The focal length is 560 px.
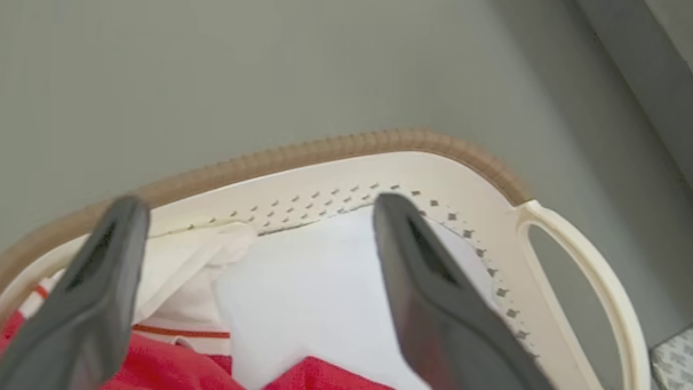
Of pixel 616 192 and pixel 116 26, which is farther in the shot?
pixel 616 192

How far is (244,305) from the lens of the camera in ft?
1.105

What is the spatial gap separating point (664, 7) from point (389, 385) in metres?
0.351

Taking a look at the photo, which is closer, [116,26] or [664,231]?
[116,26]

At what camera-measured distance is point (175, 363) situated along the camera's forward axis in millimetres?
274

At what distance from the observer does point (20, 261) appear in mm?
229

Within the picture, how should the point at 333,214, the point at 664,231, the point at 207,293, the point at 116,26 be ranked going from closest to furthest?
the point at 207,293
the point at 333,214
the point at 116,26
the point at 664,231

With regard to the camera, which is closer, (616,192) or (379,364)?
(379,364)

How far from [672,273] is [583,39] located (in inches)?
9.31

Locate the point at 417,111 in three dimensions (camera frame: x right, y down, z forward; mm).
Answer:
(62, -74, 506)

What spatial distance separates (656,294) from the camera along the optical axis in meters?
0.512

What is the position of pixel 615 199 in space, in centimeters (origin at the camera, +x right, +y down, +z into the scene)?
(23.4, 0.3, 53.5)

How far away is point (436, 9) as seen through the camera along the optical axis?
1.824ft

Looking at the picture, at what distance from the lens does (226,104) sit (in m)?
0.453

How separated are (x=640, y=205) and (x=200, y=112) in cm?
39.6

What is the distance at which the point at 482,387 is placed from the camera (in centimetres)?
7.2

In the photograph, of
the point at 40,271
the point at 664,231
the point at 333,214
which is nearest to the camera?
the point at 40,271

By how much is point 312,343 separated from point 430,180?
12.2 cm

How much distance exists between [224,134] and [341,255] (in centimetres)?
14.6

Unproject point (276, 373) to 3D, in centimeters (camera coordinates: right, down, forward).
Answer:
(-4.2, 10.6, 33.2)

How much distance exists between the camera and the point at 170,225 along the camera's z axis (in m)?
0.278

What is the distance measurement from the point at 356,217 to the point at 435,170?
0.074 m

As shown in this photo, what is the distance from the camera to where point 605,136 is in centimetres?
55.8
